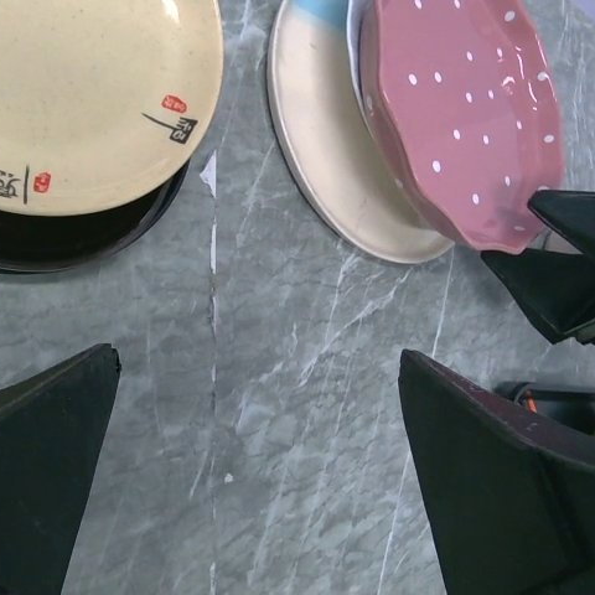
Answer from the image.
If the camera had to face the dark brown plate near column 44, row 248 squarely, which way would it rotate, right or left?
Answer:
left
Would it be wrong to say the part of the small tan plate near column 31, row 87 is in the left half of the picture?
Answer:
no
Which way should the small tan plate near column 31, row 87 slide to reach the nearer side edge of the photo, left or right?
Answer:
left
